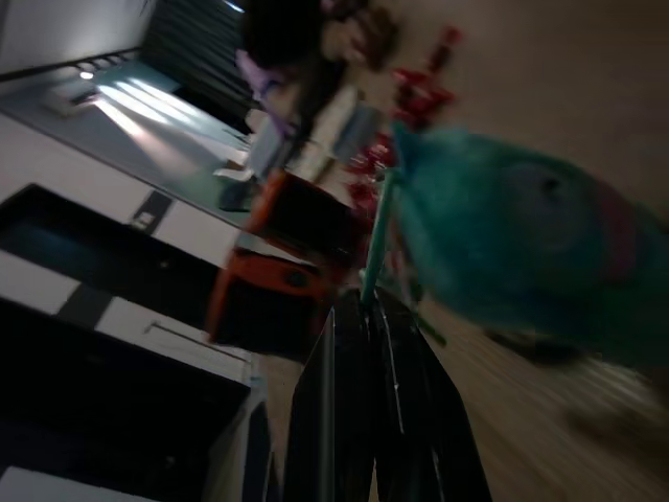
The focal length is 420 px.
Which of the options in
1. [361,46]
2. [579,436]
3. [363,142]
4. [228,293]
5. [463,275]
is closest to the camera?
[463,275]

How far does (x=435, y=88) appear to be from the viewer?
353 mm

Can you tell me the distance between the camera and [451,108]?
0.32 meters

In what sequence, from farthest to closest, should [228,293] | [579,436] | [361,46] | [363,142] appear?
[361,46], [363,142], [228,293], [579,436]

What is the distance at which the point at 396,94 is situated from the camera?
0.41 meters

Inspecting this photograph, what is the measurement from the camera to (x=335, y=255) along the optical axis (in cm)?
38.6

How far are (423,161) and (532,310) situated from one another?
4.8cm

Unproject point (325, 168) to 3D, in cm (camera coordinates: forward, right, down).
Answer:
(56.7, -1.3, -11.1)

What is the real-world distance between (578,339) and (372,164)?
306 millimetres

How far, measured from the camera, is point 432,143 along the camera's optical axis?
117 mm

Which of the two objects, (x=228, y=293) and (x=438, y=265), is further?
(x=228, y=293)

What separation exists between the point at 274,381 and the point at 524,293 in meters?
0.33

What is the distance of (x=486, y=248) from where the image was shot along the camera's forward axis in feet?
0.34

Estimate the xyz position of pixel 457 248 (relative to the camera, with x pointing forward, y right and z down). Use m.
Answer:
(0.107, 0.031, -0.001)

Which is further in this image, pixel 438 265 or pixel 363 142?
pixel 363 142

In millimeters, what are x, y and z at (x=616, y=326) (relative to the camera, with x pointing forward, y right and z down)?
(113, 75, 20)

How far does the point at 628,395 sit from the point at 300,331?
0.24m

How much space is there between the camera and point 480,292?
0.349 ft

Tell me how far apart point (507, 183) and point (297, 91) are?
872 millimetres

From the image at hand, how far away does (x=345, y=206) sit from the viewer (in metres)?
0.41

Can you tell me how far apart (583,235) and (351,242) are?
273 mm

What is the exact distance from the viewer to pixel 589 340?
0.12 metres
